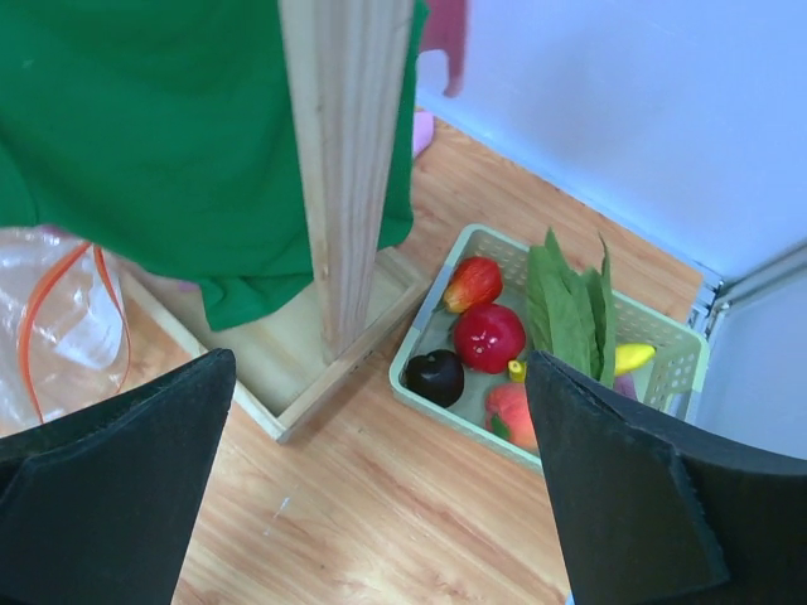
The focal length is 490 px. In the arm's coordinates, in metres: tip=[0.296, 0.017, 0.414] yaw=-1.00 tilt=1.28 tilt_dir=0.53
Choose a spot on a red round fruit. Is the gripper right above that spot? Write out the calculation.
Red round fruit: pixel (488, 333)
Going straight down, the gripper lands at: (342, 469)
Offset right in the picture: about 0.144 m
Offset up in the picture: about 0.132 m
Picture right, in the arm's axes = (cos(yaw), sin(yaw)) = (cos(-1.00), sin(-1.00)) = (0.540, -0.841)
Picture up, in the arm's axes = (-sin(yaw), cos(yaw)) = (0.841, 0.540)
Move = offset right * picture right + offset up * picture up = 0.144 * (0.540, -0.841) + 0.132 * (0.841, 0.540) = (0.189, -0.050) m
New position = tip + move = (0.296, 0.017) + (0.189, -0.050) = (0.485, -0.033) m
Distance to move = sqrt(0.189^2 + (-0.050)^2) = 0.196 m
Lined up (within 0.02 m)? 0.196 >= 0.02, so no
